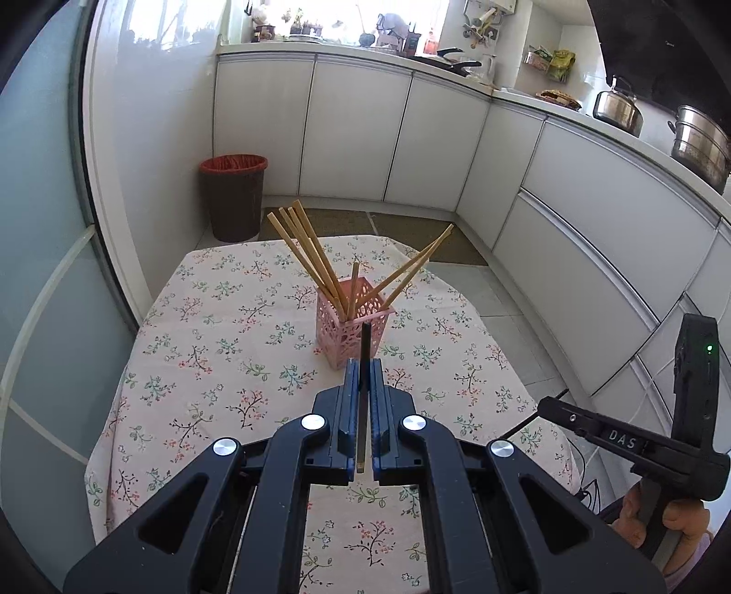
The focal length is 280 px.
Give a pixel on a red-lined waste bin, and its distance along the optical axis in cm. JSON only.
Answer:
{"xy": [234, 197], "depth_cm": 87.4}

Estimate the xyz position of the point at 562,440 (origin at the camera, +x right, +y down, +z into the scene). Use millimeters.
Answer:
(319, 230, 331)

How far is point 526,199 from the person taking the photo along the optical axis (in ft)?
2.954

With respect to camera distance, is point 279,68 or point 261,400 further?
point 279,68

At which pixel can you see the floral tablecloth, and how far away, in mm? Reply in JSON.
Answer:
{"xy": [219, 329], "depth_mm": 391}

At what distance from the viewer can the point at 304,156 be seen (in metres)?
1.079

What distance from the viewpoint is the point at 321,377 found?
1.217 feet

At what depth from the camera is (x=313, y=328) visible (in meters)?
0.432

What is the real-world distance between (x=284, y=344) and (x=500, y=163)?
113.3 centimetres

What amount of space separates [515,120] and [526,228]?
1.548 ft

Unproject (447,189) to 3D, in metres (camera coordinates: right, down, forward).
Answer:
(0.413, -0.552, 1.312)

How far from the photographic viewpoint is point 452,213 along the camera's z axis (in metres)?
1.422

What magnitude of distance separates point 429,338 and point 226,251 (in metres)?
0.431

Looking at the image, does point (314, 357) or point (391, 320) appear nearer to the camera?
point (314, 357)

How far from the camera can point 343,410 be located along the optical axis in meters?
0.086

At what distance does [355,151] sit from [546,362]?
113.0 centimetres

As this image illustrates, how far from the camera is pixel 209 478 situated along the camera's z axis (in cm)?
5.1

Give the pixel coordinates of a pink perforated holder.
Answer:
(355, 325)

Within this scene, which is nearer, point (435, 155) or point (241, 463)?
point (241, 463)

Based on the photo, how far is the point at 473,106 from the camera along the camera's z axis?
100.0cm
